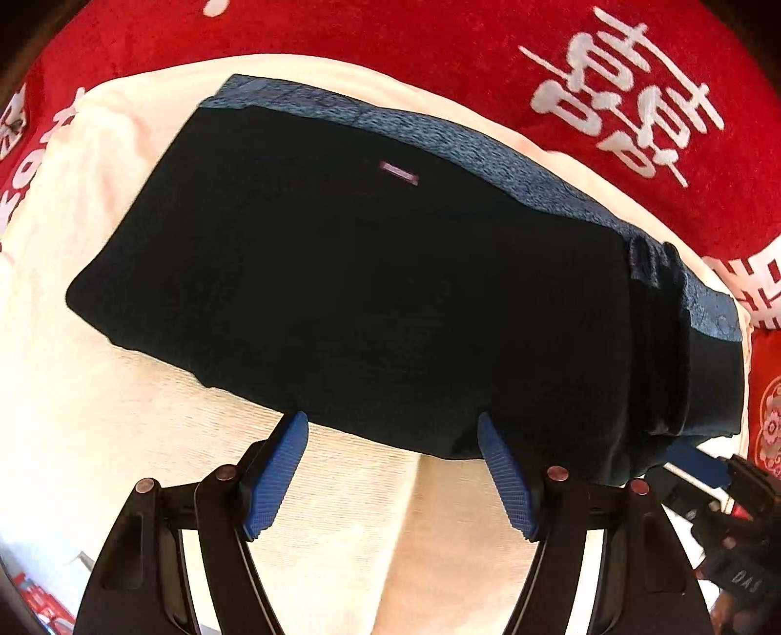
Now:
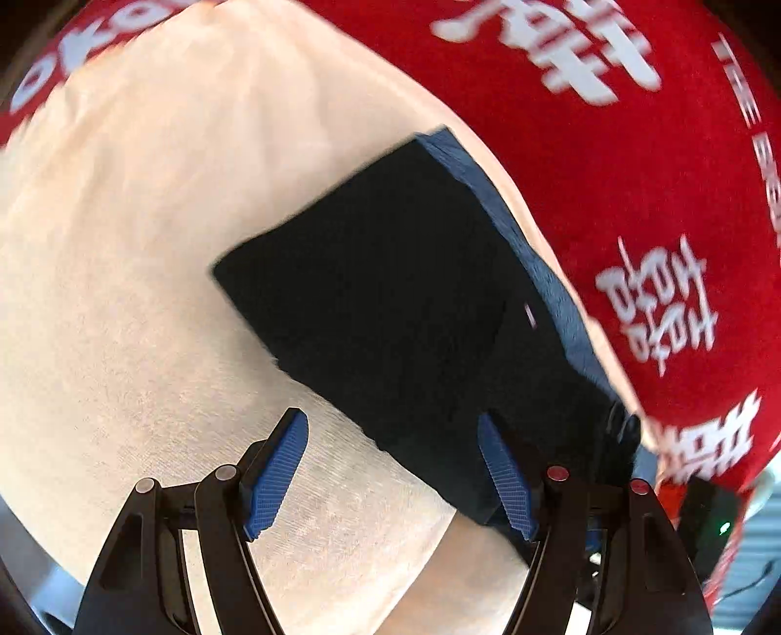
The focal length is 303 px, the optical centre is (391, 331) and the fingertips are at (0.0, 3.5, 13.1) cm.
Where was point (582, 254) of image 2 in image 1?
[490, 85]
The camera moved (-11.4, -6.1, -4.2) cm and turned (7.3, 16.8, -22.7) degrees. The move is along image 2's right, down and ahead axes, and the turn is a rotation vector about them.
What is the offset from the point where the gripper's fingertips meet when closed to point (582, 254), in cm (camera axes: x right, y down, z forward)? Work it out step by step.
In image 1: (490, 85)
Lens distortion: large, but it mostly cancels out here
With the camera's turn undone = (490, 85) rotated by (-7.3, -16.8, 22.7) degrees = (462, 190)
Parallax in x = 462 - 582 = -120 px
Pixels from centre = 462 - 391 = 71 px
Depth = (focal length * move right - pixels from centre * move ahead) / parallax = (303 * (-11.4) - 71 * (-4.2)) / (-120) = (-3454.2 - (-298.2)) / (-120) = -3156 / (-120) = 26.3 cm
Right of the camera ≈ 19.9 cm
Down from the camera ≈ -8.0 cm
From the fingertips = (right, down, depth) - fingertips = (19.9, -8.0, 26.3) - (0.0, 3.5, 13.1) = (19.9, -11.5, 13.2) cm
Would the fingertips close on that exact spot? no
